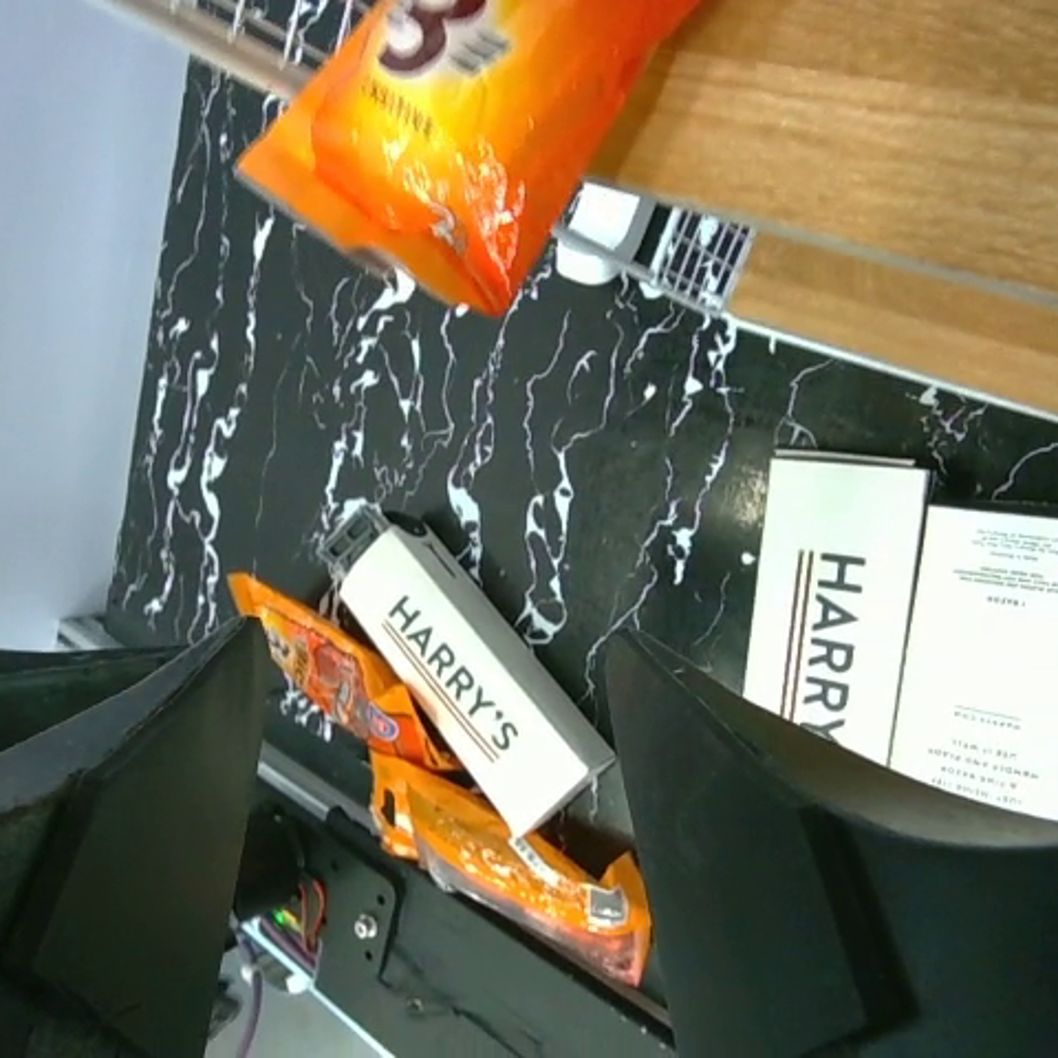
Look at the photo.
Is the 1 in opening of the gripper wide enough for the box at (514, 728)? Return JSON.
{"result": false}
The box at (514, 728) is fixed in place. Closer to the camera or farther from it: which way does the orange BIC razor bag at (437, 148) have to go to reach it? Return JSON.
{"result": "farther"}
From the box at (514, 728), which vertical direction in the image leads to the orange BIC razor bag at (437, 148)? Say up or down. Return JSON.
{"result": "up"}
